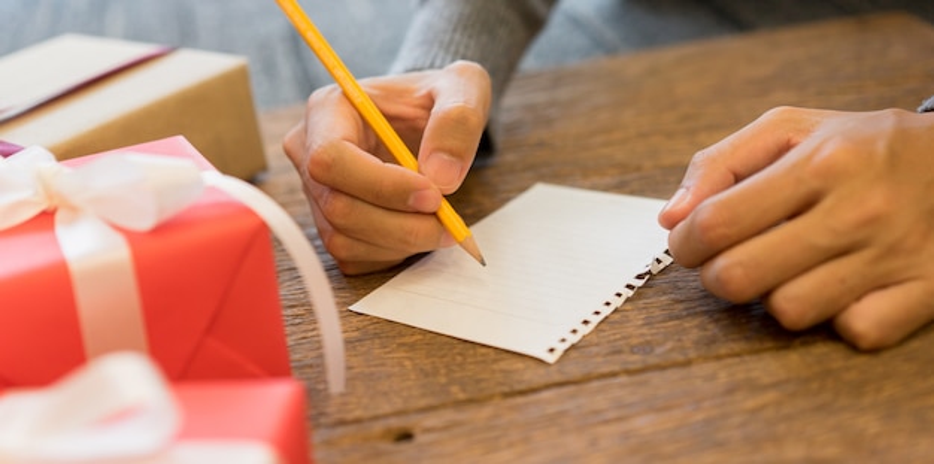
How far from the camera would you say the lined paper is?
approx. 0.522 m
